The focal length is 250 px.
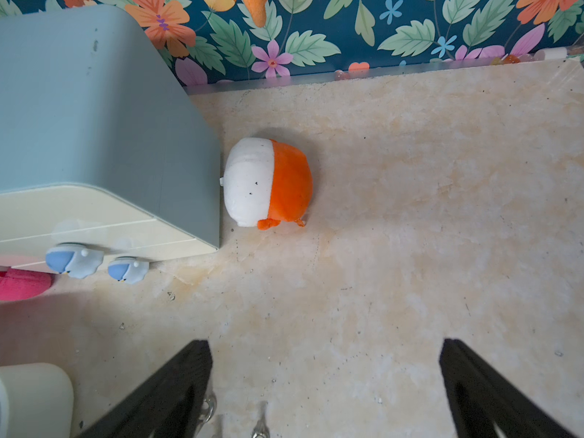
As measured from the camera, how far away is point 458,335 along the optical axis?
0.756ft

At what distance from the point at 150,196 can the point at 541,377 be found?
367 mm

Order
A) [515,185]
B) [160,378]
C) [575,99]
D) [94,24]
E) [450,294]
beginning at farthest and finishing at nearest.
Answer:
[575,99] > [515,185] > [450,294] > [94,24] > [160,378]

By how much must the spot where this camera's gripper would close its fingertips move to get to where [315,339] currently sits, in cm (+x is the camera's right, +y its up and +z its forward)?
(1.5, -6.4, 15.2)

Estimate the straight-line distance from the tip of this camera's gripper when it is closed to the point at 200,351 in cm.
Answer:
5.5

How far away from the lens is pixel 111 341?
0.28 m

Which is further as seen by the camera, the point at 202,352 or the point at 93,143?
the point at 93,143

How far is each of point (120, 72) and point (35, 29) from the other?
6.3 centimetres

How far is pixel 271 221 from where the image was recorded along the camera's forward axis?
0.26 m

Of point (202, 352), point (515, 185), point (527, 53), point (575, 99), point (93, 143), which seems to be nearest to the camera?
point (202, 352)

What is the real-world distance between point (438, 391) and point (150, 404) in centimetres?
24.8

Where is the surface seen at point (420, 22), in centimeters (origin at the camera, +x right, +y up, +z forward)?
(17.5, 24.9, 31.4)

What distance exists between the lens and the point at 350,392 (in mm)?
229

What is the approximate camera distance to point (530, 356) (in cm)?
21.6

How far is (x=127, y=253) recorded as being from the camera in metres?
0.25

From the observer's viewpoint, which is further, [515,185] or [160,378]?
[515,185]

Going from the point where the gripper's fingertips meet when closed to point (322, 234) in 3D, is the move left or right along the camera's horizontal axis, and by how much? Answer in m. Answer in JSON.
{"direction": "right", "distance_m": 0.026}

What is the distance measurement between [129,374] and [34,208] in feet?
0.60

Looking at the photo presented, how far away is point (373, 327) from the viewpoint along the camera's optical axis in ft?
0.80

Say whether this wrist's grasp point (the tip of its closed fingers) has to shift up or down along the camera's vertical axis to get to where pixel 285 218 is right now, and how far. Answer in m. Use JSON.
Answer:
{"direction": "up", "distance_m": 0.050}

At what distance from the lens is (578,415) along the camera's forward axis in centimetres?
19.8

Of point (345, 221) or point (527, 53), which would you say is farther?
point (527, 53)

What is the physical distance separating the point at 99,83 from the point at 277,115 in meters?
0.22

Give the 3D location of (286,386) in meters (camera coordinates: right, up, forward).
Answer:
(-0.004, -0.149, 0.238)

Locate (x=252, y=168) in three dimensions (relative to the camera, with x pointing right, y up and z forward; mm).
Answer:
(-37, 46, 241)

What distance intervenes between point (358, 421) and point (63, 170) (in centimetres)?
27.8

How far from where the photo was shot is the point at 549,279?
0.769 feet
